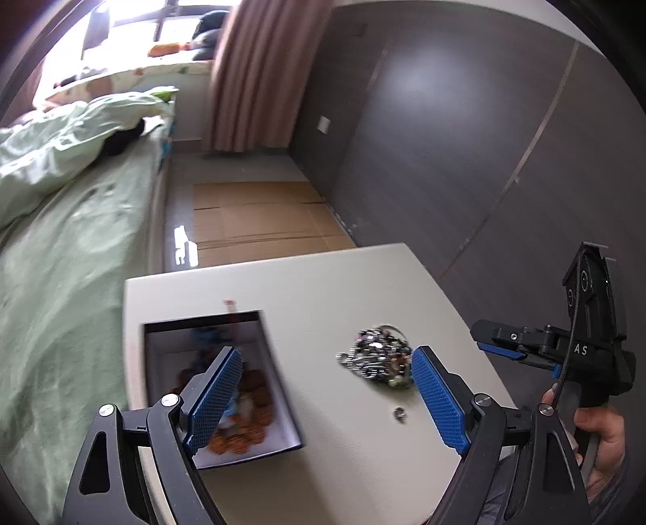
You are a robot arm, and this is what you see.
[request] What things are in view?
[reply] A bed, a white table, an open box with items inside, a shiny beaded-looking pile, a curtain, a window, flat brown cardboard on the floor, a gripper and a person's hand.
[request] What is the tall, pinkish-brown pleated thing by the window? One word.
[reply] Curtain
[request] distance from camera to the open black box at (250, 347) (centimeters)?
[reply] The camera is separated from the open black box at (250, 347) by 20.4 cm.
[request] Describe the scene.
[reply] A gripper with blue pads is held over a white table in a bedroom. On the table are an open box with reddish-brown items inside and a pile of shiny, beaded-looking items. A bed with pale green bedding is on the left, and a dark grey wall is on the right.
